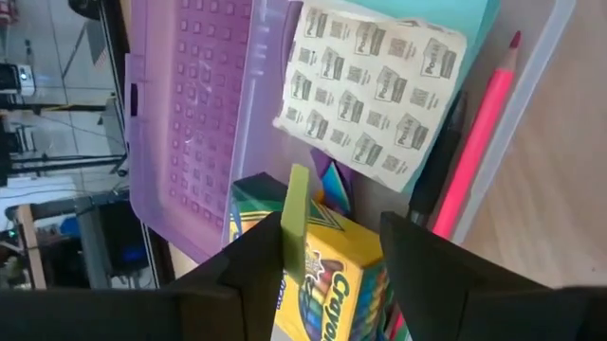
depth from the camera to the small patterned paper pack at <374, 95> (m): 0.125
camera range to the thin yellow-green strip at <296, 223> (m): 0.093
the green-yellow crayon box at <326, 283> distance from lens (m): 0.142
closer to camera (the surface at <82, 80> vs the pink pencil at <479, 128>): pink pencil at <479, 128>
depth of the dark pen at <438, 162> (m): 0.131
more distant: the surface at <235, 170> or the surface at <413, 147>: surface at <235, 170>
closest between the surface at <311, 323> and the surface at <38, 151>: surface at <311, 323>
